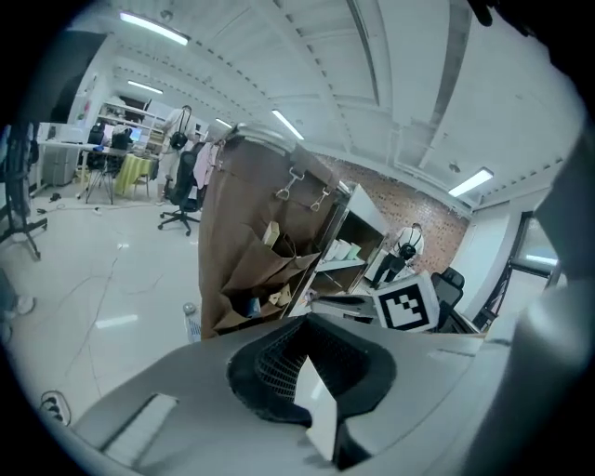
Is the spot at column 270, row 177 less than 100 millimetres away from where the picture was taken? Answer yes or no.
No.
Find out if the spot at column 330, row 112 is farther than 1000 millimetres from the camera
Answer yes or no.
Yes.
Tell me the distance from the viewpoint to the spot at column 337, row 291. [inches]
39.5 inches.
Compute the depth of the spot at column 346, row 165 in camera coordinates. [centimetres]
317.2 centimetres.
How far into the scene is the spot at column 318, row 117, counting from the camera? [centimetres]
248.8 centimetres.
